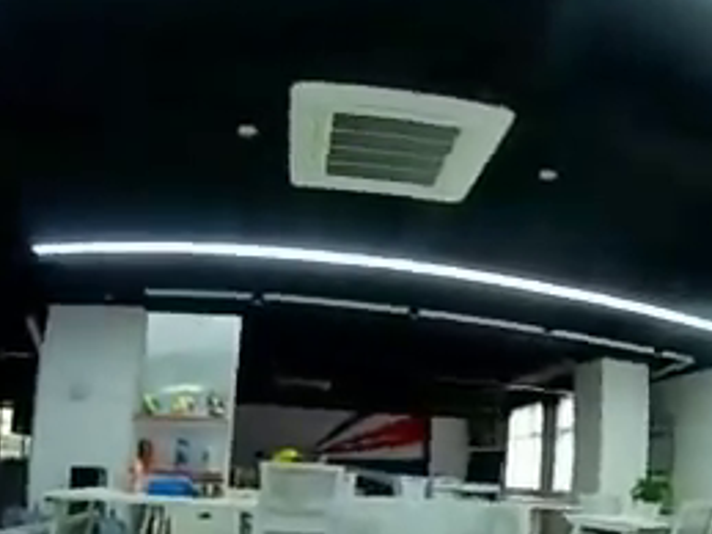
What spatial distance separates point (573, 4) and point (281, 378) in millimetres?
4235

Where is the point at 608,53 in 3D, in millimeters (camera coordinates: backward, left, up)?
(-2169, -999, 966)

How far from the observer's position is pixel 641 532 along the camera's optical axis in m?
3.581

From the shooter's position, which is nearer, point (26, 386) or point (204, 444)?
point (204, 444)

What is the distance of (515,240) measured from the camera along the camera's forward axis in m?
3.841

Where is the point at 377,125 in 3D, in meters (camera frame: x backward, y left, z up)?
(-2.595, -0.093, 0.652)

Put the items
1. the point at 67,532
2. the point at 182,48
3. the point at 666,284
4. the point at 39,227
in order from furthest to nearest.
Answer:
the point at 666,284 → the point at 39,227 → the point at 67,532 → the point at 182,48

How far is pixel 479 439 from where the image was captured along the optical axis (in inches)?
211.12

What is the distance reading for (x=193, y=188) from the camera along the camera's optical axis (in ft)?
11.177

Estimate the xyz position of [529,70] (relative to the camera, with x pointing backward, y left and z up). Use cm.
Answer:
(-235.8, -71.1, 89.6)

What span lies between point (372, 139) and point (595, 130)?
106.9 centimetres

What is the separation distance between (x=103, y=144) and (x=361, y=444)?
3.530 metres

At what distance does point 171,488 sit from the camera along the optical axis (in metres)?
3.415

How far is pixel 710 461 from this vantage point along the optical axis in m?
5.260

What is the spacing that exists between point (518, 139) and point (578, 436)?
401.7 centimetres

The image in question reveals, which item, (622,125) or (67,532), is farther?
(67,532)

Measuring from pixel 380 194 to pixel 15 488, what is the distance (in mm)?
4114

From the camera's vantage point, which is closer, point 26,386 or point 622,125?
point 622,125

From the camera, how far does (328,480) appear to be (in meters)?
2.971

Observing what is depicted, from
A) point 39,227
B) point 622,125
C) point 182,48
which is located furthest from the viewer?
point 39,227

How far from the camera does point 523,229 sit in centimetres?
367.9

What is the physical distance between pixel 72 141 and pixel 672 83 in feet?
9.511

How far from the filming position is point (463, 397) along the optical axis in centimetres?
551.2
